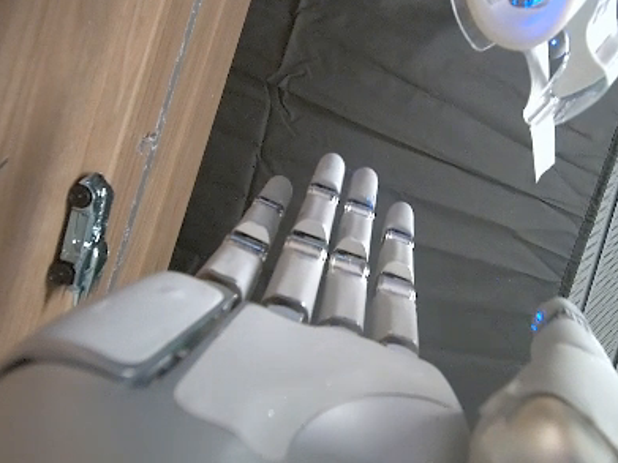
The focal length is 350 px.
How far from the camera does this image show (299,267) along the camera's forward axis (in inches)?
4.51

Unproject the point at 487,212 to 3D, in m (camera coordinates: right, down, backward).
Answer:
(0.390, -0.039, -0.710)

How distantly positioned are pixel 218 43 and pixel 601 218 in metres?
1.605

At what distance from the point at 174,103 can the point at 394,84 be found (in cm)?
43.6

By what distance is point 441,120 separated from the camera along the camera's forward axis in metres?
0.681

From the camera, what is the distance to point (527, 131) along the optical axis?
699 mm

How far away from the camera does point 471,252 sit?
2.350 ft

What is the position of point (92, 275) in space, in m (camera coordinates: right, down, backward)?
(-0.132, 0.026, -0.248)

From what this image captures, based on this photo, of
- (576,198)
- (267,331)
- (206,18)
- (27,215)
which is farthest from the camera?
(576,198)

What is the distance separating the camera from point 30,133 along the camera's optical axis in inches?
7.26

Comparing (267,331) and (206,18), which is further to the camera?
(206,18)

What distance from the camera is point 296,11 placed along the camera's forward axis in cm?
63.8

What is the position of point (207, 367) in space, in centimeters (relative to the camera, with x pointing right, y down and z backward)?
(-1.7, 2.2, -6.5)

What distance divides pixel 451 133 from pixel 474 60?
14.1 cm

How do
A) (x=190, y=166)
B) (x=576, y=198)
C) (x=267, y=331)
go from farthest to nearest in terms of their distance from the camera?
(x=576, y=198) → (x=190, y=166) → (x=267, y=331)

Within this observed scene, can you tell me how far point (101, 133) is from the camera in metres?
0.249

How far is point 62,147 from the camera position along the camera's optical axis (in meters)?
0.212

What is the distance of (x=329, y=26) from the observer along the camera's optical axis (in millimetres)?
645

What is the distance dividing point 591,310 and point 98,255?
1664mm

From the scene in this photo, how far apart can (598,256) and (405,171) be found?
3.970 ft

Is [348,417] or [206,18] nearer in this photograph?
[348,417]

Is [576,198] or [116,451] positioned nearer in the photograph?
[116,451]

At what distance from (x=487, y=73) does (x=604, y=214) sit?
112.2cm
